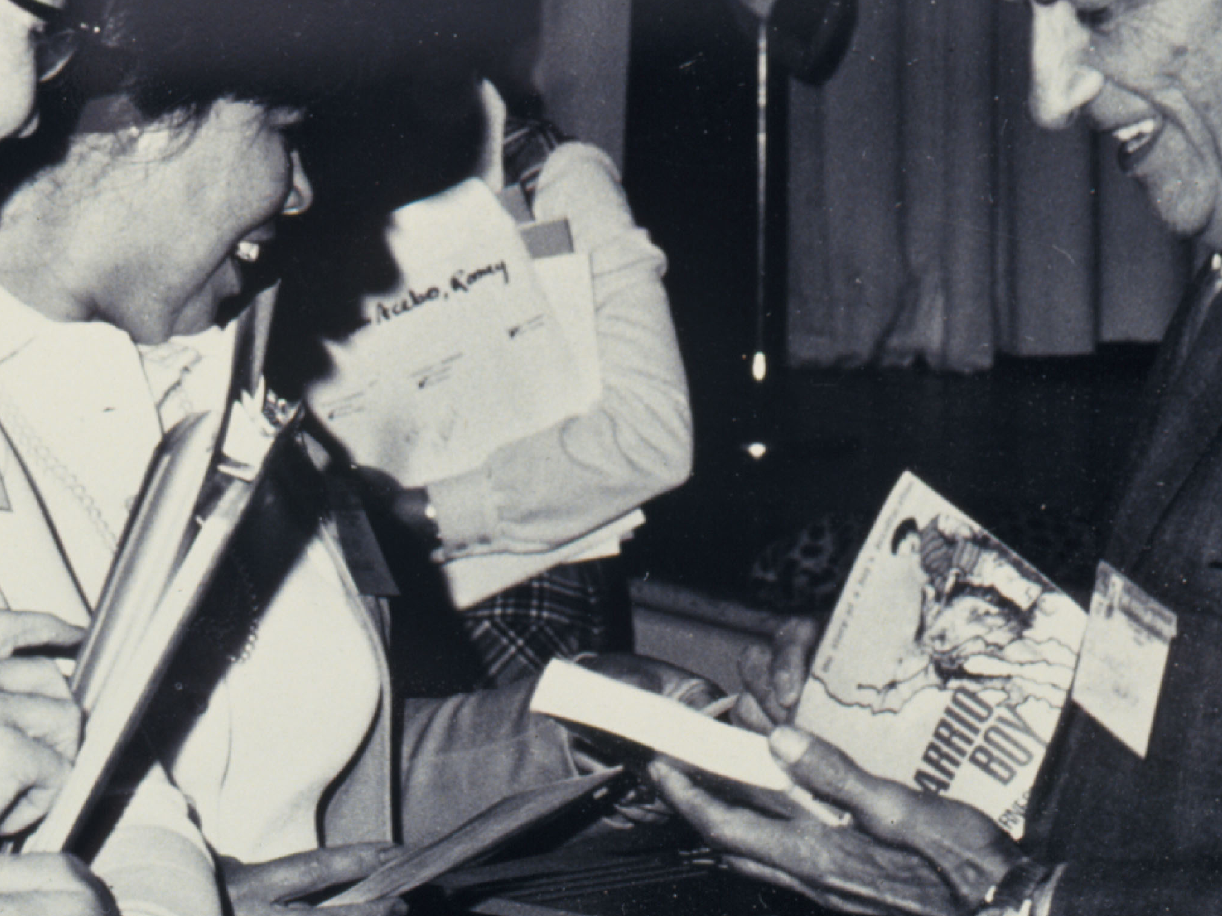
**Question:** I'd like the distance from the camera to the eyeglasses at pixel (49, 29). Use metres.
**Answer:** Its depth is about 0.860 m.

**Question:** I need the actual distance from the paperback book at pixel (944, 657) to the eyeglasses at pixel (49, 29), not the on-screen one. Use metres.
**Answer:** Looks like 0.491 m.

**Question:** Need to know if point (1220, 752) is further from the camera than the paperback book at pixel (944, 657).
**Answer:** nope

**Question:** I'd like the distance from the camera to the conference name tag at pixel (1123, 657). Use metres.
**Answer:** Roughly 0.871 m from the viewpoint.

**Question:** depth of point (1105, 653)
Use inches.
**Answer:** It's roughly 34.7 in from the lens.

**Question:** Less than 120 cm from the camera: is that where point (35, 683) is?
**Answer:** yep

